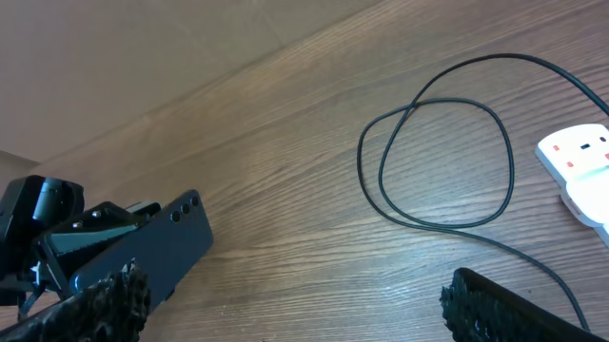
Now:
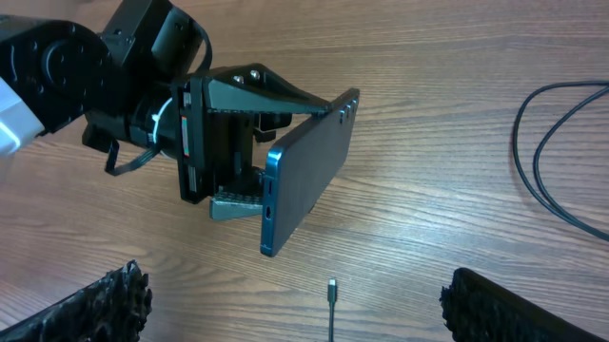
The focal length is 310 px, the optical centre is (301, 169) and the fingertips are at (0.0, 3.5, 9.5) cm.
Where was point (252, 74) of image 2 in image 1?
[93, 214]
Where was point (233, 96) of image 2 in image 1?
[70, 239]
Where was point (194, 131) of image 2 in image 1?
[56, 271]
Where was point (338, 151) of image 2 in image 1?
[191, 239]
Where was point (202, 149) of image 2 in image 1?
[67, 280]
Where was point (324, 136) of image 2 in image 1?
[153, 238]
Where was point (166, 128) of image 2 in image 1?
[43, 274]
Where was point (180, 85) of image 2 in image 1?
[35, 242]
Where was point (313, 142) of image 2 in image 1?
[132, 249]
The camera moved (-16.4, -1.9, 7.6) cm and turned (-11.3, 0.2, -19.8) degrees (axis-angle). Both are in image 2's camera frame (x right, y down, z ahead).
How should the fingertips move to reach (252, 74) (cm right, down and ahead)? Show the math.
In image 1: (93, 214)
Lens distortion: small
Corrected for the turn = (93, 214) rotated by (11.3, -0.2, 19.8) degrees = (96, 79)
Shift in x = 96 − 252 = -156 px
Pixels from centre = 96 − 301 = -205 px
Depth = (focal length × move right − pixels from centre × move ahead) / shift = (310 × (-16.4) − (-205) × 7.6) / (-156) = (-5084 − (-1558)) / (-156) = -3526 / (-156) = 22.6 cm
Right of the camera = (x − centre x) × depth / focal length = (252 − 301) × 22.6 / 310 = -3.6 cm
Down from the camera = (y − centre y) × depth / focal length = (74 − 169) × 22.6 / 310 = -6.9 cm
From the fingertips = (right, down, depth) − fingertips = (-3.6, -6.9, 22.6) − (0.0, 3.5, 9.5) = (-3.6, -10.4, 13.1) cm
Would the fingertips close on that exact spot? no
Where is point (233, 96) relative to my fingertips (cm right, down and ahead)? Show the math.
In image 1: (70, 239)
Lens distortion: small
Corrected for the turn = (70, 239) rotated by (11.3, -0.2, 19.8) degrees = (69, 96)
Shift in x = 69 − 233 = -164 px
Pixels from centre = 69 − 301 = -232 px
Depth = (focal length × move right − pixels from centre × move ahead) / shift = (310 × (-16.4) − (-232) × 7.6) / (-164) = (-5084 − (-1763.2)) / (-164) = -3320.8 / (-164) = 20.2 cm
Right of the camera = (x − centre x) × depth / focal length = (233 − 301) × 20.2 / 310 = -4.4 cm
Down from the camera = (y − centre y) × depth / focal length = (96 − 169) × 20.2 / 310 = -4.8 cm
From the fingertips = (right, down, depth) − fingertips = (-4.4, -4.8, 20.2) − (0.0, 3.5, 9.5) = (-4.4, -8.3, 10.7) cm
Would the fingertips close on that exact spot? no
